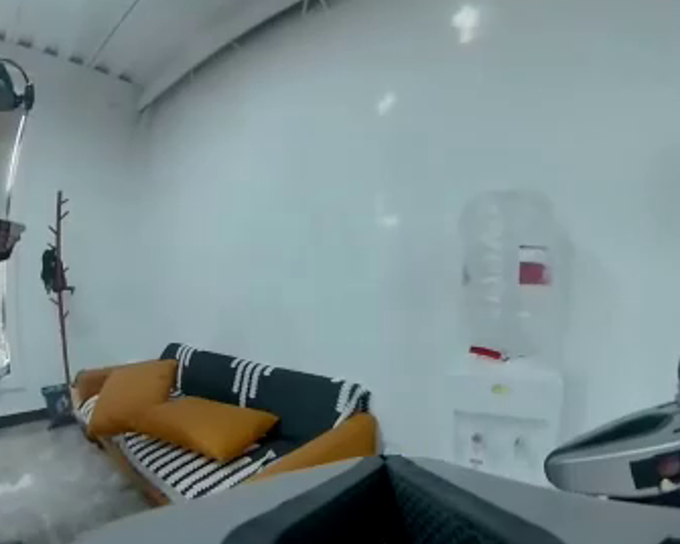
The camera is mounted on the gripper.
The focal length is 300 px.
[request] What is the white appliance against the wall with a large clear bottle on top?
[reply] A water dispenser
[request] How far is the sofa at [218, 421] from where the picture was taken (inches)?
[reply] 45.5
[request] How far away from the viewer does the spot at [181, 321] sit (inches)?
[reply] 80.2
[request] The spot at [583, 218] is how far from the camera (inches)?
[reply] 32.3
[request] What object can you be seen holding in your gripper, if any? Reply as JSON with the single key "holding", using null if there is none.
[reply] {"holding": null}
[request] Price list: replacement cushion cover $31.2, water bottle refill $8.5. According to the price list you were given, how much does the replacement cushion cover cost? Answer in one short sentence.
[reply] The replacement cushion cover costs $31.2.
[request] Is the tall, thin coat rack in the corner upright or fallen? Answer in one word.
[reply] Upright
